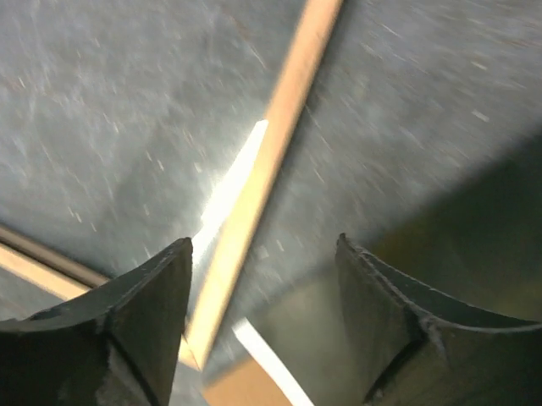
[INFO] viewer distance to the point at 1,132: 10.4 inches
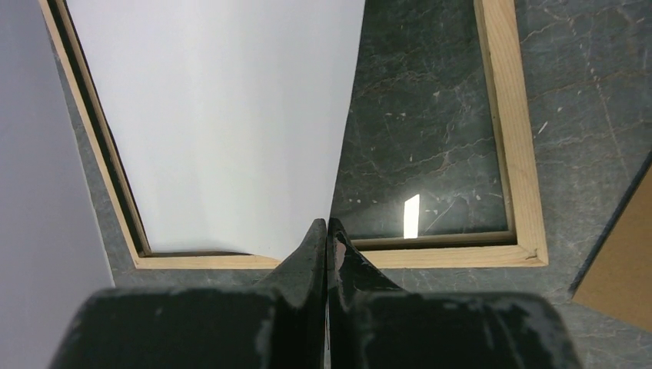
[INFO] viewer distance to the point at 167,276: 16.5 inches
